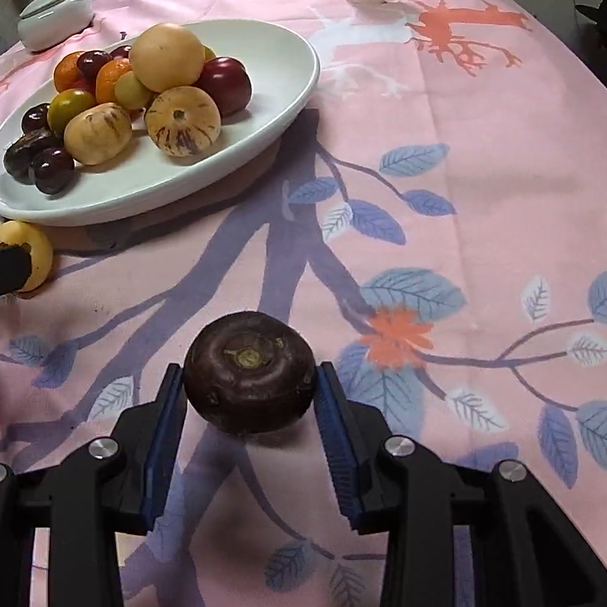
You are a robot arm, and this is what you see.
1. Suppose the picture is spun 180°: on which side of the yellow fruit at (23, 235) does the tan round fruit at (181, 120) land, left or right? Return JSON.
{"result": "left"}
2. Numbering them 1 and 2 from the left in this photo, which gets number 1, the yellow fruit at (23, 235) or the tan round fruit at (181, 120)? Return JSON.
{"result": "the yellow fruit"}
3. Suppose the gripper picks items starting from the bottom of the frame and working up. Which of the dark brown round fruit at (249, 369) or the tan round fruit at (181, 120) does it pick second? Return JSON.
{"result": "the tan round fruit"}
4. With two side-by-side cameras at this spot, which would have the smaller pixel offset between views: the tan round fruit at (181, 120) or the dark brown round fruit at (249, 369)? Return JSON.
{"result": "the tan round fruit"}
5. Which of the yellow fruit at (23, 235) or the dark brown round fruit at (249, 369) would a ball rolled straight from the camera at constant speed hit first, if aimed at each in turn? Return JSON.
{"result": "the dark brown round fruit"}
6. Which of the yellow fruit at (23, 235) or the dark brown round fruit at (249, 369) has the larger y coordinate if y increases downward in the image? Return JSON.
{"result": "the dark brown round fruit"}
